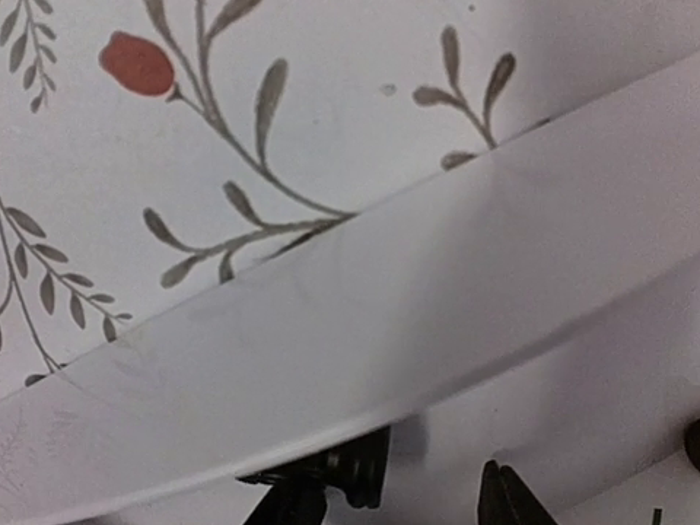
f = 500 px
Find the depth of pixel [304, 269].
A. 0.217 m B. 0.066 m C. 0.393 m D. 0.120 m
B. 0.066 m

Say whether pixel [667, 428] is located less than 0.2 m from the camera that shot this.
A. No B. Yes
B. Yes

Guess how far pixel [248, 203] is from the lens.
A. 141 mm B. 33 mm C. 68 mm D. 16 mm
C. 68 mm

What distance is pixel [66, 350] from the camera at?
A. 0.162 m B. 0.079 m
B. 0.079 m

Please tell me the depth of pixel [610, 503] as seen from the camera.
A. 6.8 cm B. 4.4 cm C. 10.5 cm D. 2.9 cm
C. 10.5 cm

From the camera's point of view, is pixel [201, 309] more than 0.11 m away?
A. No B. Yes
A. No

